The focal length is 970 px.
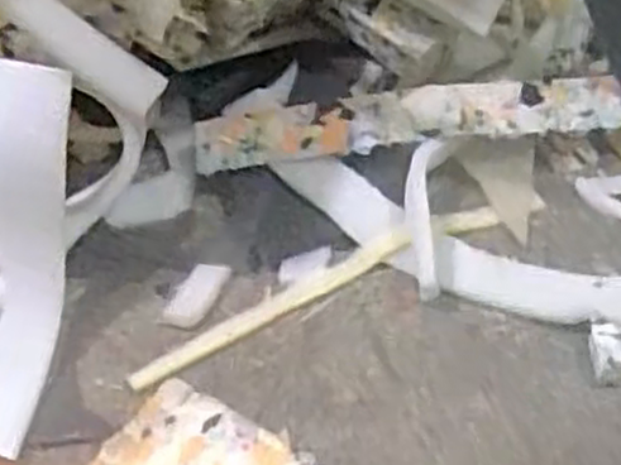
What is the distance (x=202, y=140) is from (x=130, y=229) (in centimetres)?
7.8

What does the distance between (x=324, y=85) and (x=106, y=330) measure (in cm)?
27.7

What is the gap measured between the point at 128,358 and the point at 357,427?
156 millimetres

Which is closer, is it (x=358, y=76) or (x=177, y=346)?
(x=177, y=346)

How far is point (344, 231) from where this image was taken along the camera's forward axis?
0.648 metres

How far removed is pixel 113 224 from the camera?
2.228ft

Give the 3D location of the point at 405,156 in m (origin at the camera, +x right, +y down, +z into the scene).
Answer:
(0.065, -0.052, 0.661)

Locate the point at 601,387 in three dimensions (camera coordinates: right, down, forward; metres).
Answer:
(0.165, 0.088, 0.545)

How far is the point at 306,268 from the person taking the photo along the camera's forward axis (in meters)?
0.642

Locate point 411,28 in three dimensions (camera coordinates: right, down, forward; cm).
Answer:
(7.6, -15.5, 72.6)

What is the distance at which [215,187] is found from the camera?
68.9 centimetres

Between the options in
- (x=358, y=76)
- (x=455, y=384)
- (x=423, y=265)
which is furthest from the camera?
(x=358, y=76)

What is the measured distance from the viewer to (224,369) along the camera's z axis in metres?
0.597

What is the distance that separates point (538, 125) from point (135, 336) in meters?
0.300

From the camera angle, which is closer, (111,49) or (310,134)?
(111,49)

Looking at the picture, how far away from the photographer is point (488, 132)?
25.63 inches

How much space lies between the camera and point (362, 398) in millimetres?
570

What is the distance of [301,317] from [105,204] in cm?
16.3

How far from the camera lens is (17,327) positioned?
0.631m

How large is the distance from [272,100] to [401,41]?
10.8 cm

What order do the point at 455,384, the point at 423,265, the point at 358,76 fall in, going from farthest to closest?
the point at 358,76 > the point at 423,265 > the point at 455,384

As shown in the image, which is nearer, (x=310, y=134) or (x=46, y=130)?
(x=46, y=130)

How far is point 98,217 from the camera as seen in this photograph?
0.674 meters
